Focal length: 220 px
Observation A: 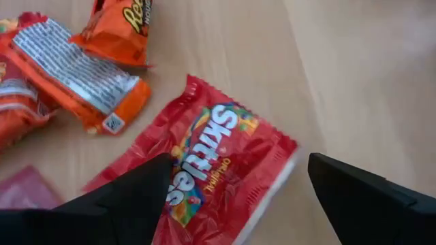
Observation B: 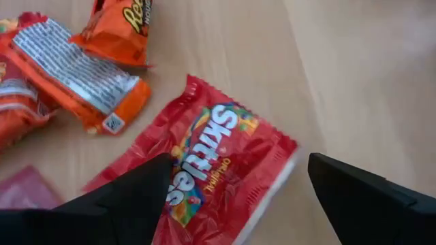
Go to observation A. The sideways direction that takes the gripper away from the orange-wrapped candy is right.
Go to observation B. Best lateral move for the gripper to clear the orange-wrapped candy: right.
